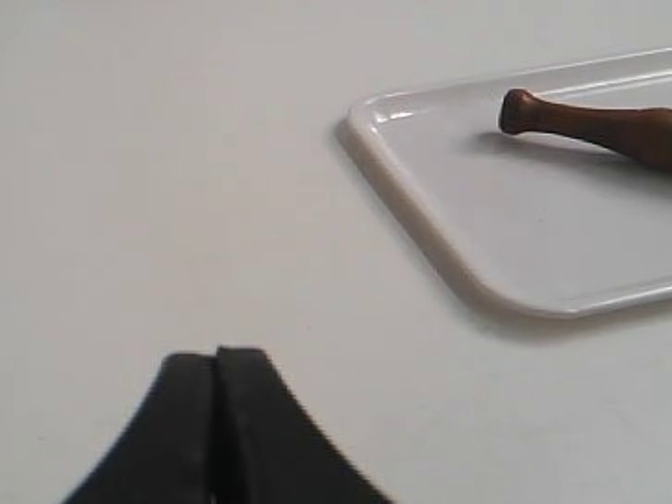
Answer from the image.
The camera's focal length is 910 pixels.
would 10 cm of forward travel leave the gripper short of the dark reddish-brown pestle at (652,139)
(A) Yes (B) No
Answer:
(A)
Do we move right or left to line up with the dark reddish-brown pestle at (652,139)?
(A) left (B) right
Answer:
(B)
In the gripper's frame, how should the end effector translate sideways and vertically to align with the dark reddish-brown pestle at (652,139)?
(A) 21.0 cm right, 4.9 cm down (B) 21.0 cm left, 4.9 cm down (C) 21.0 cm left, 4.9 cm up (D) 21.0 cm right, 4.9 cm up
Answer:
(A)
